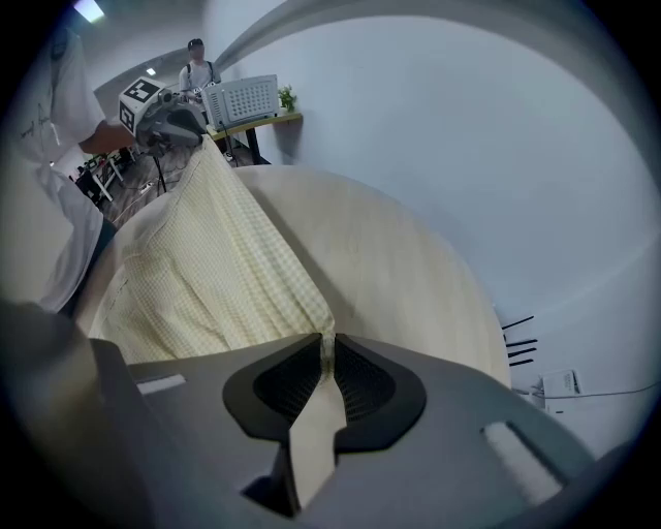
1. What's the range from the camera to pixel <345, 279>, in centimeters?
about 20.8 centimeters
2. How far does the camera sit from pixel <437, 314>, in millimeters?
about 189 millimeters
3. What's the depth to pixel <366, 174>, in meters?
about 0.776 meters
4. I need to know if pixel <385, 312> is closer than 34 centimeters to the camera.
yes
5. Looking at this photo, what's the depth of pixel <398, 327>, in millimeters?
about 179 millimeters
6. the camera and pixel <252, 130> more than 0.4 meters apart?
yes
